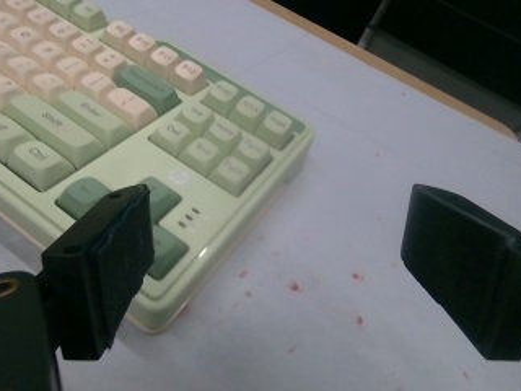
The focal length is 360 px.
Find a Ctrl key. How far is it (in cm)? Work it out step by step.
Position in the image: (38, 165)
Edge pixels: (16, 147), (58, 180)
Size in pixels = √((58 − 16)² + (180 − 147)²) = 53 px
Actual size ≈ 2.3 cm
Distance from the camera = focal length × actual size ÷ size in pixels = 360 × 2.3 ÷ 53 = 15.6 cm
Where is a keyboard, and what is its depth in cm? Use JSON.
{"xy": [64, 109], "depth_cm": 17.9}
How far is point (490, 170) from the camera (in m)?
0.33
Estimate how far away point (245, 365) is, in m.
0.15
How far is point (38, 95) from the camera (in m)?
0.18
